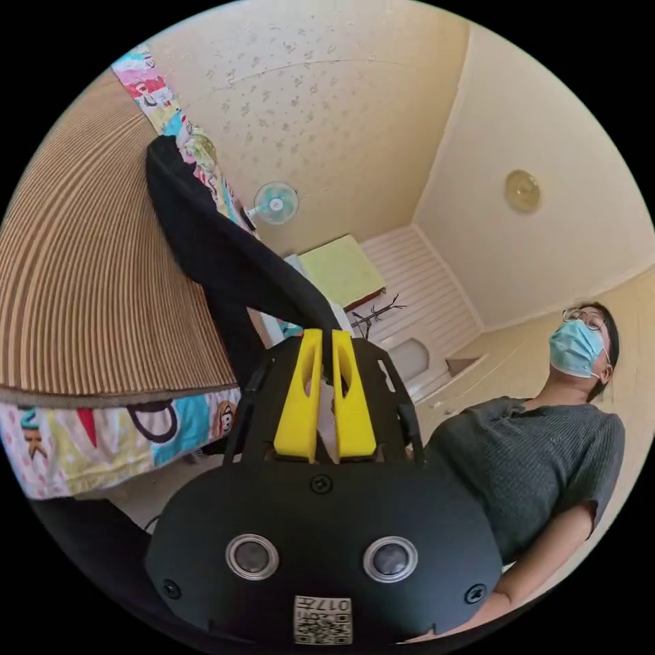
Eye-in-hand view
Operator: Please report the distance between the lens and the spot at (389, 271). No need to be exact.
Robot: Maybe 3.45 meters.
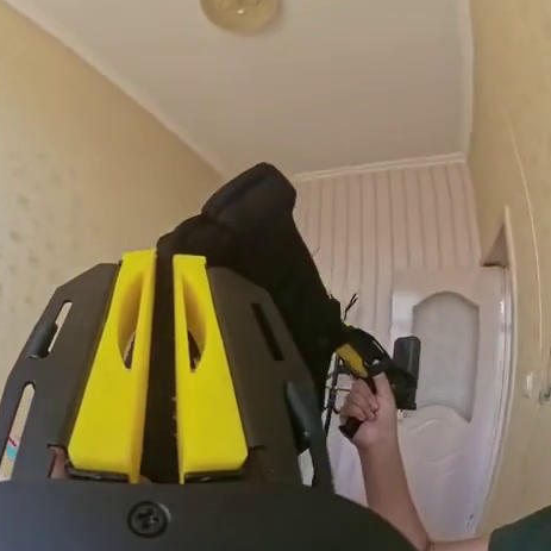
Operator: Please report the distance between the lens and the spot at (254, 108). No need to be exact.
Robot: Maybe 2.97 meters.
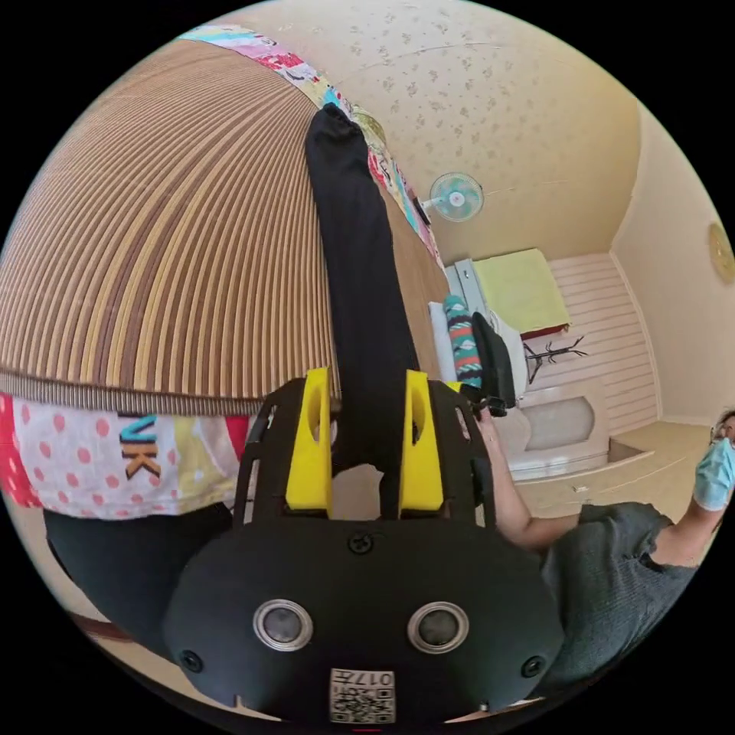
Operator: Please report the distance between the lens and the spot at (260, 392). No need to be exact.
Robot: Maybe 0.21 meters.
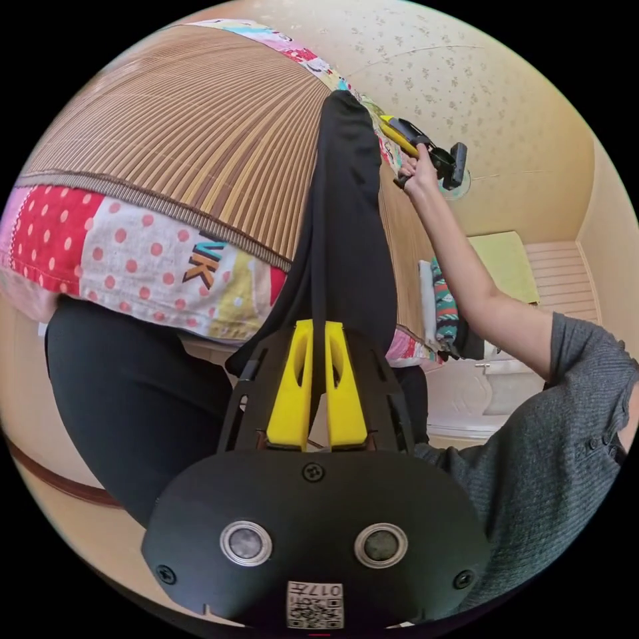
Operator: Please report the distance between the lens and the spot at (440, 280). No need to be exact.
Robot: Maybe 0.78 meters.
